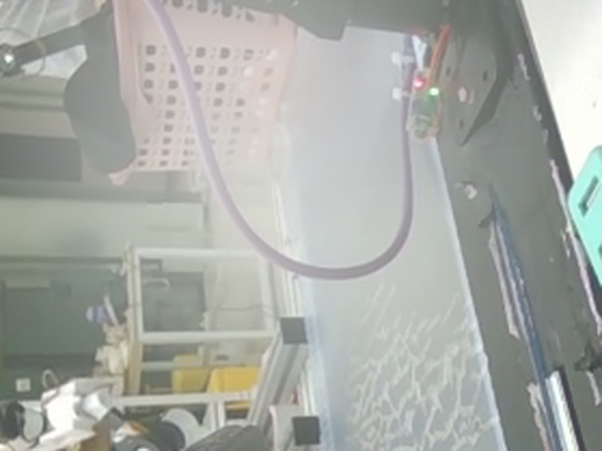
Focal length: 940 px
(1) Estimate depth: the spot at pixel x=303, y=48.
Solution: About 97.6 cm.
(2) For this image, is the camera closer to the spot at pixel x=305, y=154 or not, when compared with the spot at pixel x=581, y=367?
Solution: No
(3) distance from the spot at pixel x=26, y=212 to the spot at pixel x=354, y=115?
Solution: Roughly 466.1 cm.
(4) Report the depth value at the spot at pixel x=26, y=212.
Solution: Approximately 523.9 cm.
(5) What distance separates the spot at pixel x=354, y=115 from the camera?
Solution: 78.5 cm or so.
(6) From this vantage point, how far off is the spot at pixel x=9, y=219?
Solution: Roughly 521.1 cm from the viewpoint.
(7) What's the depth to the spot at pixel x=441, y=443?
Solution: 57.6 cm or so.
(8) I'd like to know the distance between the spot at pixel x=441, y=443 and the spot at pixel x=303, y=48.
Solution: It's about 51.2 cm.
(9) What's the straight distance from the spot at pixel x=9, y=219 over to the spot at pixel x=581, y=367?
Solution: Straight line: 504.9 cm.
